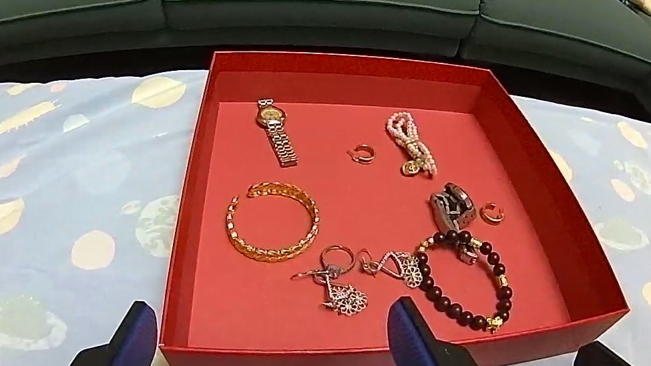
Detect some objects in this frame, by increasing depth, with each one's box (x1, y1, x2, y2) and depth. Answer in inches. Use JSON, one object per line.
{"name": "dark beaded bracelet", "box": [414, 230, 513, 333], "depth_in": 9.2}
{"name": "silver earring", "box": [359, 250, 423, 289], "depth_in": 9.3}
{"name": "wristwatch", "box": [430, 183, 477, 232], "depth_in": 10.1}
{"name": "gold ring", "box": [479, 202, 505, 225], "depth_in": 10.5}
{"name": "gold bangle", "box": [226, 182, 319, 262], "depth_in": 10.7}
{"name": "wristwatch", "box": [256, 99, 297, 167], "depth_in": 12.5}

